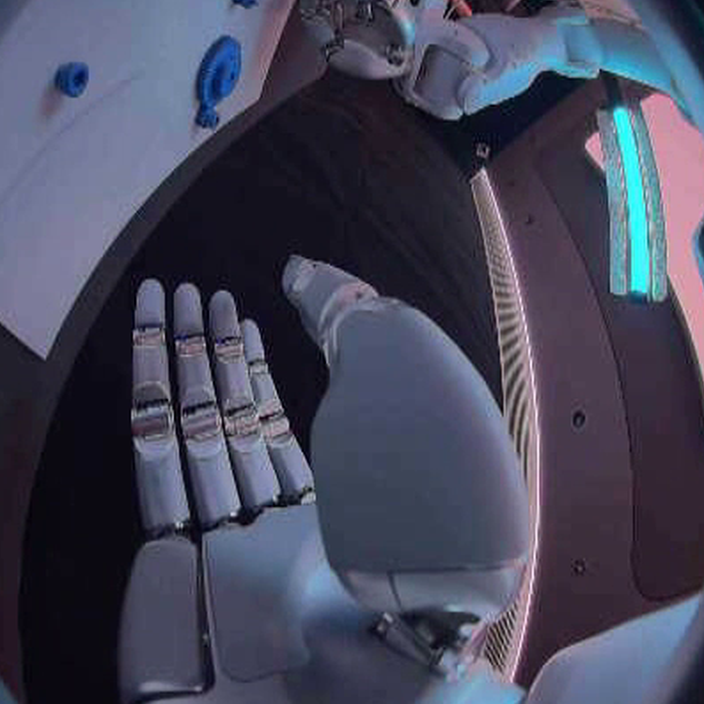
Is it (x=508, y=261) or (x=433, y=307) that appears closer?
(x=433, y=307)

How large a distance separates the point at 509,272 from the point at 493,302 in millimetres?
257

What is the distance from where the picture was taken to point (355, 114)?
128.6cm

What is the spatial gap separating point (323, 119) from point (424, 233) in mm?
758

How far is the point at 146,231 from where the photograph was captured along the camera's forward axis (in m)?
0.19

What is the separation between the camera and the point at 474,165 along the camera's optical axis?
7.541 ft

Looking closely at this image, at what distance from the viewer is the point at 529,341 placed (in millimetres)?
1391

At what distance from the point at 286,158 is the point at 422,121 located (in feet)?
6.75

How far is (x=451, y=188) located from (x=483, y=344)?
116.0cm

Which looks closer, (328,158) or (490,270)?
(328,158)

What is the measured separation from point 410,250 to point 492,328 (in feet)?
2.69

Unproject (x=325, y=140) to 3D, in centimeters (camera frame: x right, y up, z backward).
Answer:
(-11.0, 84.4, -102.0)

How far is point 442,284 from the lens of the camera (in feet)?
4.14

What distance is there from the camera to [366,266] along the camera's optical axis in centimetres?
94.7

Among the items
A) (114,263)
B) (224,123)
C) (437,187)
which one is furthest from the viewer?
(437,187)

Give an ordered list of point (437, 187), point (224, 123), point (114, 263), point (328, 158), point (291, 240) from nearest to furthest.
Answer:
point (114, 263) < point (224, 123) < point (291, 240) < point (328, 158) < point (437, 187)

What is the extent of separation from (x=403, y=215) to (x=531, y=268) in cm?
112.0

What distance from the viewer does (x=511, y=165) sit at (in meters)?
1.88

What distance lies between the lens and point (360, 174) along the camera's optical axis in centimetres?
110.2

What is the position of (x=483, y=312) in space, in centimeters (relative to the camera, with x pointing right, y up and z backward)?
(89.3, 21.4, -150.3)

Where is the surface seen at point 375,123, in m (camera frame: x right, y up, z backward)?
(0.193, 1.268, -1.389)

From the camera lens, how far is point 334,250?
868mm

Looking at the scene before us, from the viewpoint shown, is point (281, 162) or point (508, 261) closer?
point (281, 162)
